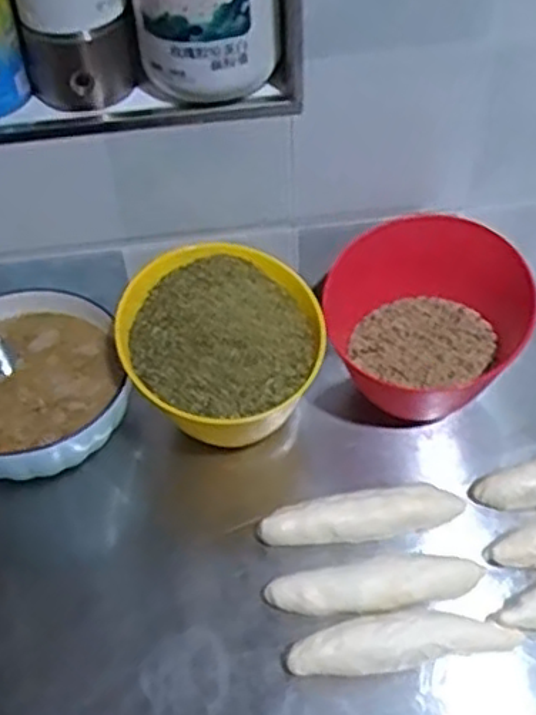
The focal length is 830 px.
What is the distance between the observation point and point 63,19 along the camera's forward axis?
61.9 centimetres

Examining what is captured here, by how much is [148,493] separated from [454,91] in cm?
42.0

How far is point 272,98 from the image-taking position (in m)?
0.665

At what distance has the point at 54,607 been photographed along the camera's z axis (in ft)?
2.063

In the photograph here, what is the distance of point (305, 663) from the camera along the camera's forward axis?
56.4 cm

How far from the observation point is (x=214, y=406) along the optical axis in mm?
626

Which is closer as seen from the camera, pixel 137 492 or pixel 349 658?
pixel 349 658

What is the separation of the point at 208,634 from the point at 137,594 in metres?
0.066

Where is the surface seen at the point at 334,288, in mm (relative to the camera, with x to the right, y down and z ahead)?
(55, -57, 698)

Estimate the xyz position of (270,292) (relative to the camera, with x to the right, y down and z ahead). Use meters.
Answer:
(0.001, -0.053, 0.687)

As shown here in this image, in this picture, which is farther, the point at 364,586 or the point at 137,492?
the point at 137,492

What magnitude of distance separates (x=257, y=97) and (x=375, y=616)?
0.405 meters

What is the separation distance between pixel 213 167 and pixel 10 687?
441 mm

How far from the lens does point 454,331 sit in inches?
28.23

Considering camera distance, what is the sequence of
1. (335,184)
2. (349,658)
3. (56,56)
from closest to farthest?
(349,658), (56,56), (335,184)

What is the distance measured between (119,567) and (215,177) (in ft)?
1.099

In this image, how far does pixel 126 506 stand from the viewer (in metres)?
0.740

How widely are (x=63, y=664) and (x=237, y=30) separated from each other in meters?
0.476

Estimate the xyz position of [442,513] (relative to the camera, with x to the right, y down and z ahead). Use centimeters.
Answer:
(13.8, 12.4, 65.7)

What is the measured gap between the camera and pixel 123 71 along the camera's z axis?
663 millimetres

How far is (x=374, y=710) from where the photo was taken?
1.854 feet

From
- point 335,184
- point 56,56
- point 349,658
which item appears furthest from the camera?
point 335,184

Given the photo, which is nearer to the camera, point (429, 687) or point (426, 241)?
point (429, 687)
